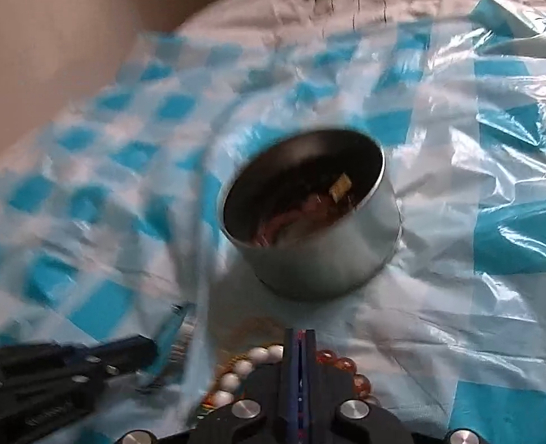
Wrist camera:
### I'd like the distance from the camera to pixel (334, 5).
It's roughly 640 mm from the lens.

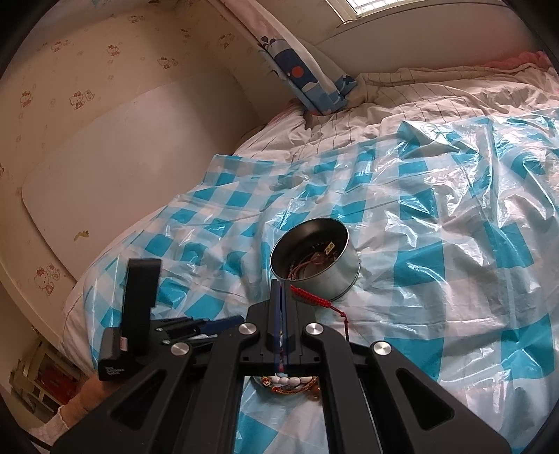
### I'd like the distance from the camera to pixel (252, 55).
It's roughly 929 mm from the lens.

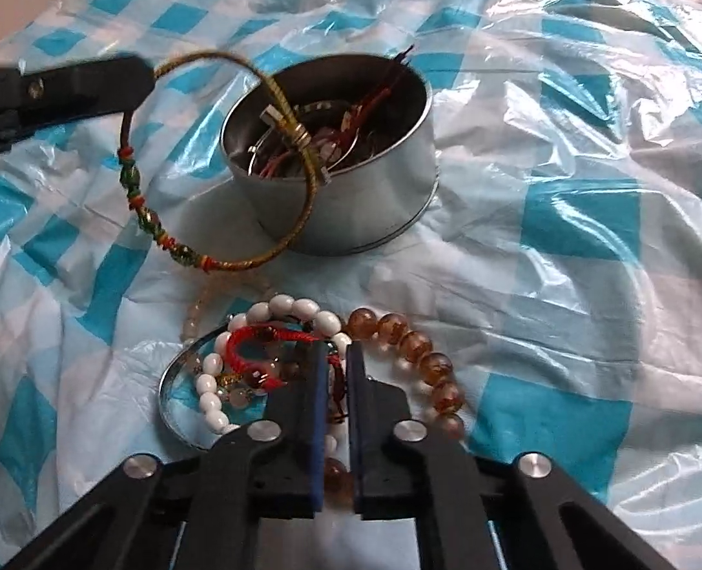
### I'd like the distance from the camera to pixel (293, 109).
It's roughly 201 mm from the lens.

